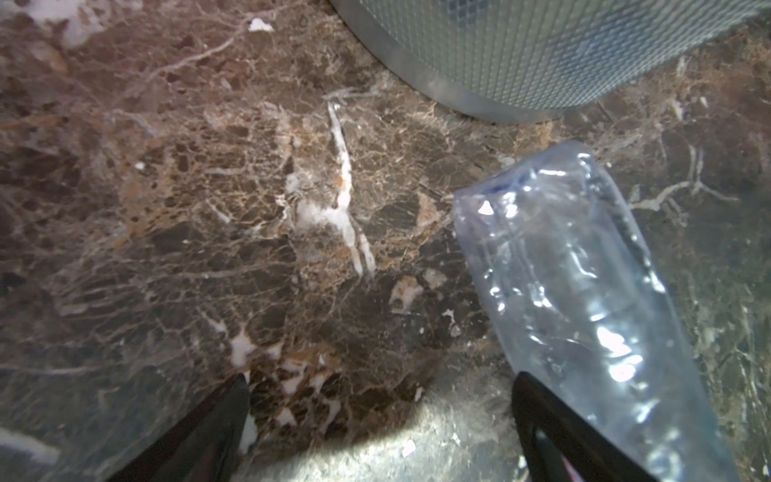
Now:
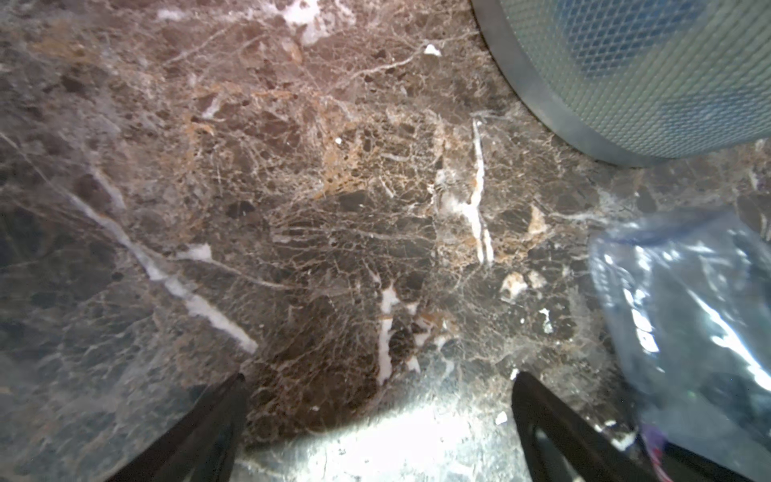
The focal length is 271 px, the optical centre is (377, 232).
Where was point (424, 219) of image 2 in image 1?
[276, 239]
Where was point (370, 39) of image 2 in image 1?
[167, 26]
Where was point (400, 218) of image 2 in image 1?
[243, 245]
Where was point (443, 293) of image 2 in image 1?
[315, 323]
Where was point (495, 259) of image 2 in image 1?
[378, 267]
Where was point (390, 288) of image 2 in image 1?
[242, 334]
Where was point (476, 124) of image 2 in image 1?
[333, 108]
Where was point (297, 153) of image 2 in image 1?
[80, 194]
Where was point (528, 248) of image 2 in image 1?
[419, 244]
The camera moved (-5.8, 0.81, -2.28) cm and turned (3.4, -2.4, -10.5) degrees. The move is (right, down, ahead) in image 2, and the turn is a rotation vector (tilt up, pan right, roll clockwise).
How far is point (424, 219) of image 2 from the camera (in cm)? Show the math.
Match in image 1: (276, 239)
Lens distortion: small
With the camera's turn undone = (276, 239) rotated by (-3.4, 2.4, 10.5) degrees = (288, 238)
Disparity in x = 288 - 424 = -136 px
Pixels from centre = 288 - 377 = -89 px
Depth = (focal length · move right - pixels from centre · move ahead) / disparity = (271 · (-5.8) - (-89) · (-2.28)) / (-136) = (-1571.8 - 202.92) / (-136) = -1774.72 / (-136) = 13.0 cm
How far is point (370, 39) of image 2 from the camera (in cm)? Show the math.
Match in image 1: (167, 26)
Lens distortion: small, but non-square pixels can throw off triangulation
Estimated depth ≈ 13.4 cm
